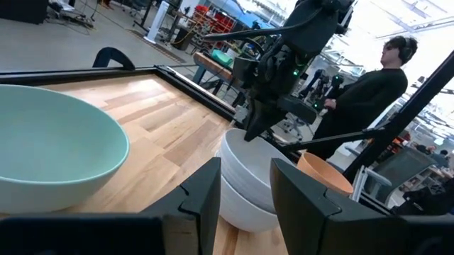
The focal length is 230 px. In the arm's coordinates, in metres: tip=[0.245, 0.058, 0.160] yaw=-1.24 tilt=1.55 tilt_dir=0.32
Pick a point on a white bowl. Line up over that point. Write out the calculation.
White bowl: at (242, 179)
Going straight down, the gripper lands: below the image
Offset right in the image ≈ 0.058 m
Offset up in the image ≈ 0.154 m
Image right, in the arm's axes = (cos(yaw), sin(yaw)) = (cos(-1.24), sin(-1.24)) = (0.325, -0.946)
Image up, in the arm's axes = (-sin(yaw), cos(yaw)) = (0.946, 0.325)
Move = offset right × image right + offset up × image up = 0.058 × (0.325, -0.946) + 0.154 × (0.946, 0.325) = (0.165, -0.005) m
New position = tip + move = (0.245, 0.058) + (0.165, -0.005) = (0.410, 0.053) m
Distance to move = √(0.165² + (-0.005)²) = 0.165 m
Lined up to begin with (within 0.02 m)? 0.165 ≥ 0.02, so no
